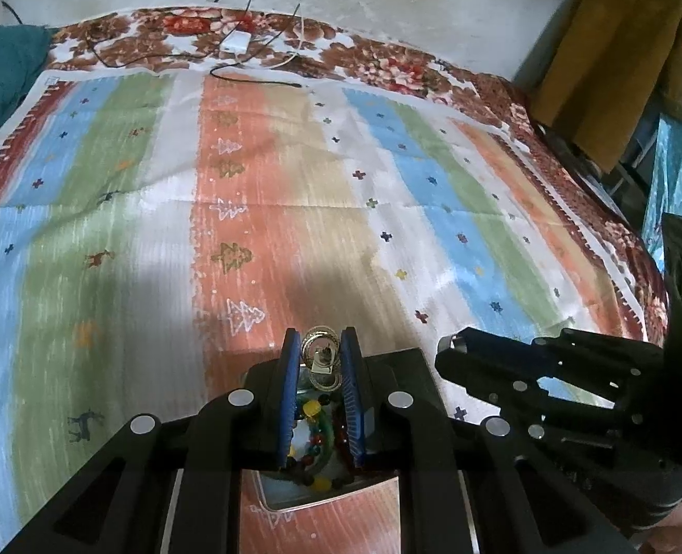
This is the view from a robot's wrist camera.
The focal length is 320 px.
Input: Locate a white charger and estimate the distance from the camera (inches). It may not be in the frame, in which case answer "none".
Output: 236,43, 24.6 inches
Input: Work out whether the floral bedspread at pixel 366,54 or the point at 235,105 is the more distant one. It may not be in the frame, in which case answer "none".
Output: The floral bedspread at pixel 366,54
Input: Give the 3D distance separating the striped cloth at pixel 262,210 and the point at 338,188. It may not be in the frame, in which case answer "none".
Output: 4.7 inches
